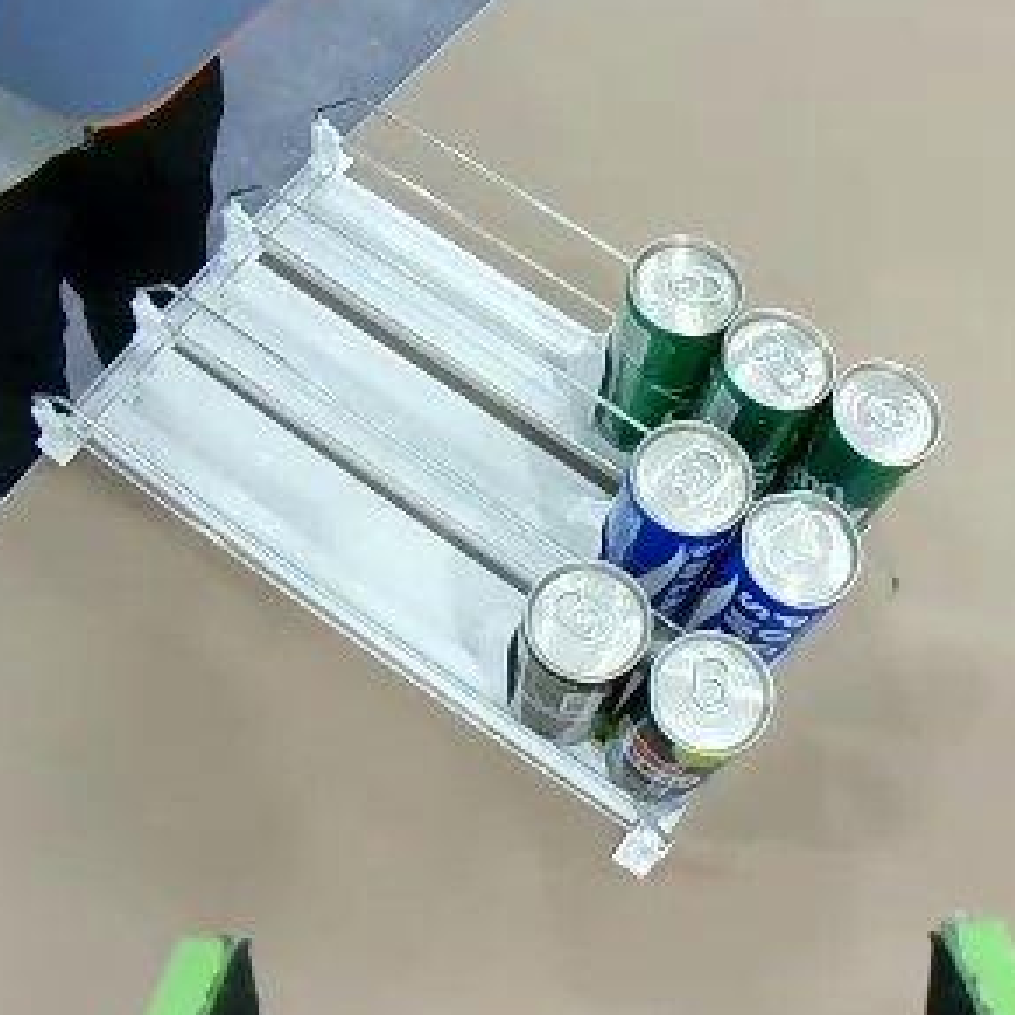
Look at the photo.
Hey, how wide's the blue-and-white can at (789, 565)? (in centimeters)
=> 4.7 cm
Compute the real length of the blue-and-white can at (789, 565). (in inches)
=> 2.7 in
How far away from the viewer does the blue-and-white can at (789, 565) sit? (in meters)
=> 0.504 m
